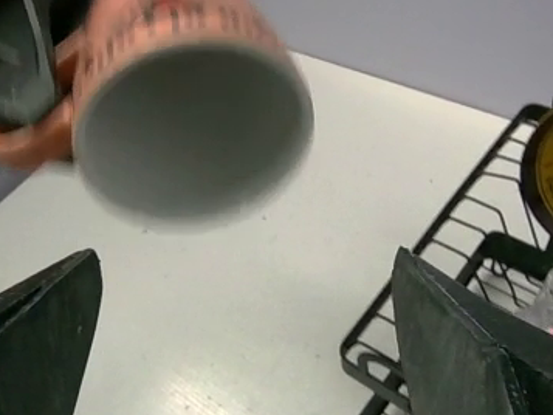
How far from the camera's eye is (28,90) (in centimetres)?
18.4

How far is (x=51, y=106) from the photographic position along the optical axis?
0.608ft

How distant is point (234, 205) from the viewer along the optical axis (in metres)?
0.189

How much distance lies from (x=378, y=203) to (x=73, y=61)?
591 millimetres

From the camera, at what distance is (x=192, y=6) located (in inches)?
6.54

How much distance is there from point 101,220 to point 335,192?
1.008 ft

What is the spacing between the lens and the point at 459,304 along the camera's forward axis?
0.355 ft

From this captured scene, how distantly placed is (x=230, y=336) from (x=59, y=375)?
55.1 cm

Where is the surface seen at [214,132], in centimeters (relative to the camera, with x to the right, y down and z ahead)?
(-1.8, -2.2, 17.9)

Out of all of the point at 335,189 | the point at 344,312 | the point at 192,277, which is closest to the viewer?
the point at 344,312

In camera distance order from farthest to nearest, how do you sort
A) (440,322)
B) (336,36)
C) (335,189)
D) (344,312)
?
(336,36) → (335,189) → (344,312) → (440,322)

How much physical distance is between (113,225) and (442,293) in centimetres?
71.5

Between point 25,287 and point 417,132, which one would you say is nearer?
point 25,287

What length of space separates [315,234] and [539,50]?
13.52 inches

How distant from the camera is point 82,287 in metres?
0.138

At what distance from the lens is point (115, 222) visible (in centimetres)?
79.0

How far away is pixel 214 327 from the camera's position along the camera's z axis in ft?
2.208

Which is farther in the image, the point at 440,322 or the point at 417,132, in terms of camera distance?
the point at 417,132

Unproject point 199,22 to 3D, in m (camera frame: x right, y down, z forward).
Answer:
(-0.020, -0.049, 0.158)

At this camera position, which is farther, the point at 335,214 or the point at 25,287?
the point at 335,214

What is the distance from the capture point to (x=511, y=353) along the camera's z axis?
0.283 feet

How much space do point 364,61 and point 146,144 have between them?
765mm

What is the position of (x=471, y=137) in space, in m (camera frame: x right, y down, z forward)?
(0.256, -0.093, 0.801)
